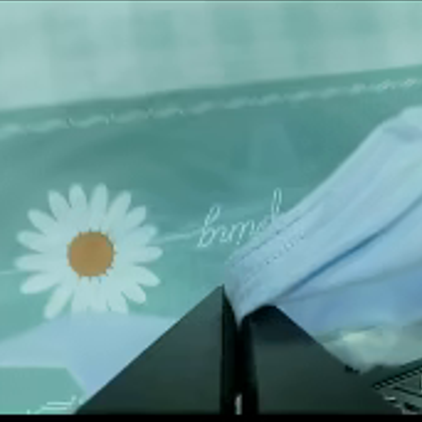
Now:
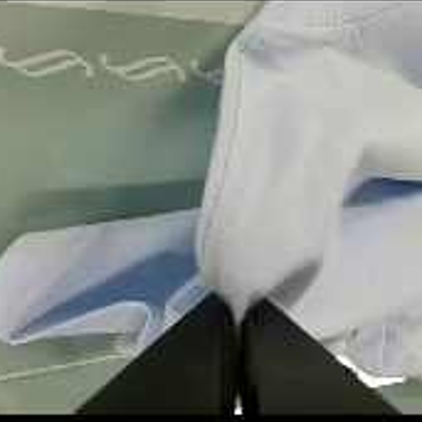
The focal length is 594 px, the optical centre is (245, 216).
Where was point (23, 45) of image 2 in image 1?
out of view
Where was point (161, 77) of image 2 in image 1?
[14, 132]
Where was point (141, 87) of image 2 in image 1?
[5, 138]
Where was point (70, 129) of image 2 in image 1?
out of view
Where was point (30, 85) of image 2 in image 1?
out of view
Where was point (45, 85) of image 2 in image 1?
out of view
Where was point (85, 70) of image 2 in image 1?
out of view
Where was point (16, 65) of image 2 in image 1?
out of view
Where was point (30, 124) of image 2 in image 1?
out of view
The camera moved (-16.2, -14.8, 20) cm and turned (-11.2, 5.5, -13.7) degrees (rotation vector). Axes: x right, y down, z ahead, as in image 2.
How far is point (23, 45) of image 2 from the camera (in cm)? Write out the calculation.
Same point in image 1: out of view, so can't triangulate
Estimated depth ≈ 20.2 cm
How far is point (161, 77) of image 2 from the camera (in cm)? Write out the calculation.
Same point in image 1: (14, 132)
Lens distortion: small
Without the rotation = (14, 132) rotated by (11.2, -5.5, 13.7) degrees = (-26, -63)
Parallax in x = -26 - 161 = -187 px
Pixels from centre = -26 - 245 = -271 px
Depth = (focal length · move right - pixels from centre · move ahead) / parallax = (594 · (-16.2) - (-271) · 20) / (-187) = (-9622.8 - (-5420)) / (-187) = -4202.8 / (-187) = 22.5 cm
